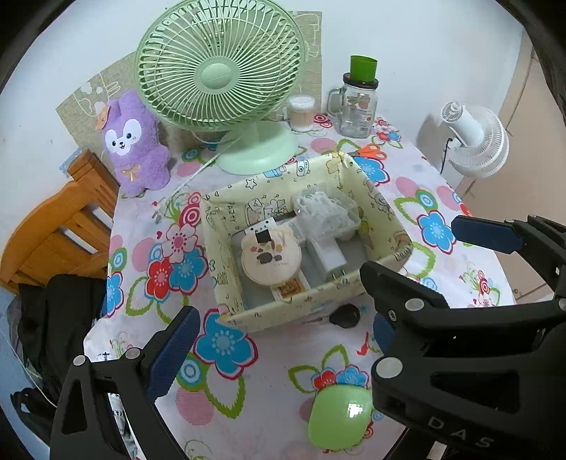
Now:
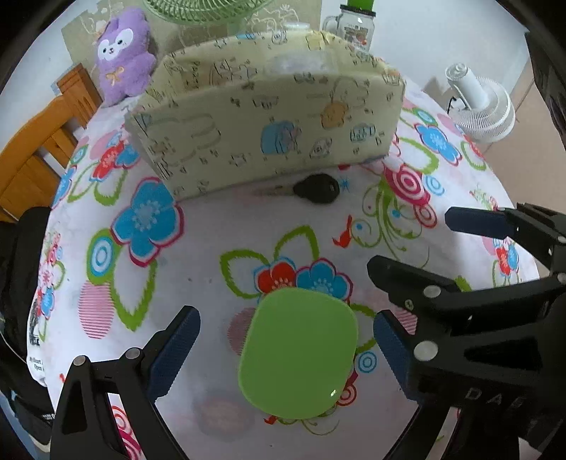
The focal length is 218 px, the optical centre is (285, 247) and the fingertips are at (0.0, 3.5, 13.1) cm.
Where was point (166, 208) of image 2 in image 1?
[239, 339]
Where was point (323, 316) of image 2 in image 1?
[353, 397]
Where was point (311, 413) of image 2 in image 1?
[348, 444]
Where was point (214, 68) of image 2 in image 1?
[248, 207]
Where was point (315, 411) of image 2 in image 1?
[351, 443]
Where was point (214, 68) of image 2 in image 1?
[248, 206]
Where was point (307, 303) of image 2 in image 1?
[344, 391]
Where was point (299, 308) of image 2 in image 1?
[339, 395]
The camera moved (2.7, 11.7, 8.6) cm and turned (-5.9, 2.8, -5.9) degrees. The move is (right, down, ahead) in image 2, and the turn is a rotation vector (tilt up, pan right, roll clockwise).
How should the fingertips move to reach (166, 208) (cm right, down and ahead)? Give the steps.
Same point in image 1: (239, 339)
Lens distortion: too large to triangulate
Depth by eye ≈ 17.4 cm
Right of the camera ≈ -10.8 cm
Down from the camera ≈ -3.5 cm
From the fingertips = (right, down, depth) − fingertips = (-10.8, -3.5, 17.4) − (0.0, 3.5, 13.1) = (-10.8, -7.0, 4.3) cm
If I closed now, would that point be between the fingertips? no
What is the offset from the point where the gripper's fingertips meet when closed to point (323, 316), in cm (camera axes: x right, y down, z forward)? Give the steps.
Same point in image 1: (353, 397)
Lens distortion: too large to triangulate
Depth by eye ≈ 13.8 cm
Right of the camera ≈ 2.5 cm
Down from the camera ≈ 4.6 cm
From the fingertips = (right, down, depth) − fingertips = (2.5, 4.6, 13.8) − (0.0, 3.5, 13.1) = (2.5, 1.1, 0.7) cm
If I closed now, would that point be between the fingertips? maybe
